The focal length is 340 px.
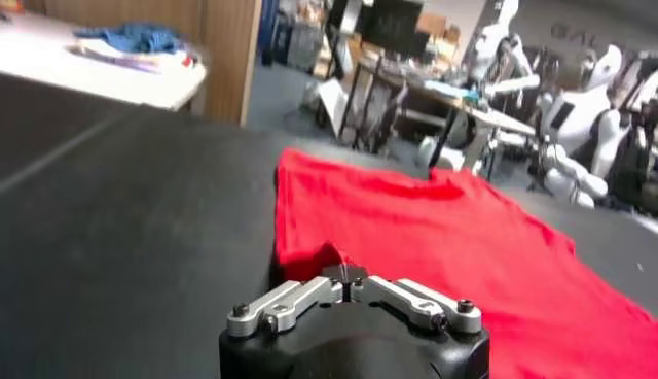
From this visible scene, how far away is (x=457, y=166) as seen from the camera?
113.14 inches

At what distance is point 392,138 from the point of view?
380.6cm

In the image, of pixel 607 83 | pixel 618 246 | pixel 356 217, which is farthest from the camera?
pixel 607 83

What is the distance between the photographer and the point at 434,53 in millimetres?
5607

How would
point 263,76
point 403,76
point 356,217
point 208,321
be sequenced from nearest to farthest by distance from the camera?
point 208,321
point 356,217
point 403,76
point 263,76

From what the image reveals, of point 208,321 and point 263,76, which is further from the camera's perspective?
point 263,76

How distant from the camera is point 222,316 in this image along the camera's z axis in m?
0.28

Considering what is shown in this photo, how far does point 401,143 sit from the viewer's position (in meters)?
3.73

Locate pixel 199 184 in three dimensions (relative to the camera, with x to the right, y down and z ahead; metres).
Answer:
(-0.169, -0.008, 0.440)

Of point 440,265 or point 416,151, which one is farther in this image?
point 416,151

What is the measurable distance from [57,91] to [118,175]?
307 mm

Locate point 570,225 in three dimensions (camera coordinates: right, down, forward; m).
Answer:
(0.494, 0.070, 0.687)

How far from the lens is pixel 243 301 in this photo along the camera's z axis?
295mm

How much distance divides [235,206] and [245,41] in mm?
737

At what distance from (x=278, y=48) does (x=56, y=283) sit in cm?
660.7

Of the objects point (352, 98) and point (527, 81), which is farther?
point (352, 98)

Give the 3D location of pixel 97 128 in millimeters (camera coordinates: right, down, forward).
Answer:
(-345, -93, 498)

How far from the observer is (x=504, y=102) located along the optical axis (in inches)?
109.01

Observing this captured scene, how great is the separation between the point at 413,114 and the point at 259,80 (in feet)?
6.92

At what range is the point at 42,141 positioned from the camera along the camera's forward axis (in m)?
0.43

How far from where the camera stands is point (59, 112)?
508mm

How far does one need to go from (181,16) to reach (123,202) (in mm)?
1164

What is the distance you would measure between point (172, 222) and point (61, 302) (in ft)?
0.41
